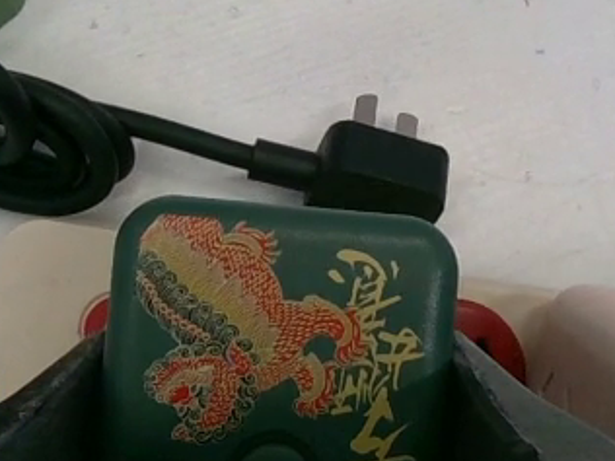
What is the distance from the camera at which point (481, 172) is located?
23.3 cm

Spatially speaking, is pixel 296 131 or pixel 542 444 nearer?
pixel 542 444

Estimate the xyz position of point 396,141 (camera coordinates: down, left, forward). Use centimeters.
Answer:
(-2.4, -2.4, 20.2)

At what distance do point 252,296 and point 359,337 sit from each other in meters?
0.018

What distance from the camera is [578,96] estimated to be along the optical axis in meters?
0.243

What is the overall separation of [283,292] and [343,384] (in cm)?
1.7

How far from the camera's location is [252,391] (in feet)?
0.389

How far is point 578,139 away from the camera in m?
0.240

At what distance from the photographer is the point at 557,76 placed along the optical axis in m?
0.244

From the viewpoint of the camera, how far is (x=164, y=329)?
11.9cm

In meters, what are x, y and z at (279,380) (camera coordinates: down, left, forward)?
(0.023, 0.004, 0.119)

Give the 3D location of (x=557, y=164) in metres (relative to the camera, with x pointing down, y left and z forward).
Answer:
(-0.021, -0.079, 0.237)

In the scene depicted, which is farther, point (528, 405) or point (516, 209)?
point (516, 209)

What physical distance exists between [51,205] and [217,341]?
0.100 m

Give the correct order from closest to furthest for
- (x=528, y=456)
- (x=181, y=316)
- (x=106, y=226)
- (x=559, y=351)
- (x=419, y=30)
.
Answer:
1. (x=528, y=456)
2. (x=181, y=316)
3. (x=559, y=351)
4. (x=106, y=226)
5. (x=419, y=30)

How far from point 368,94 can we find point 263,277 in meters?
0.123

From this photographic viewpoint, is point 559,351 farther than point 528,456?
Yes

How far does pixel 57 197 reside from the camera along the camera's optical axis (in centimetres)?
20.0

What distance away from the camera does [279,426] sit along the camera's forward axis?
0.388 ft

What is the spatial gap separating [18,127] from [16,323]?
0.049 metres

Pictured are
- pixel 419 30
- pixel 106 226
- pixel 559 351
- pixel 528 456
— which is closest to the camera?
pixel 528 456

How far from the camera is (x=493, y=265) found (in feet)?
0.745

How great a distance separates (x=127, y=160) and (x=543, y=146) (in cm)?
12.8
